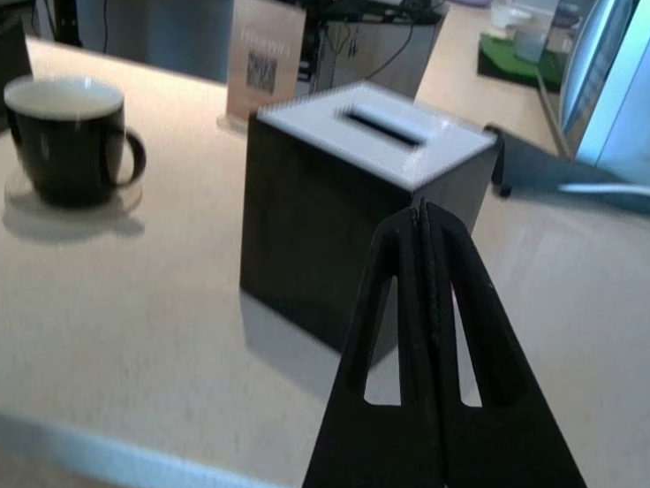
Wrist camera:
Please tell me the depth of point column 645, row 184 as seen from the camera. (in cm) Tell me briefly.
About 70.6 centimetres from the camera.
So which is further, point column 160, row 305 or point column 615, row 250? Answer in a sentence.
Point column 615, row 250 is the farther one.
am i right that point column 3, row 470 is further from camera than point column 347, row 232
yep
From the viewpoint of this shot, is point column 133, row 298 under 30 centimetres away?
nope
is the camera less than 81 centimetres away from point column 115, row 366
yep
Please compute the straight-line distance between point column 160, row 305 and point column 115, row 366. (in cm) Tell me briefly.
approx 6.5 centimetres
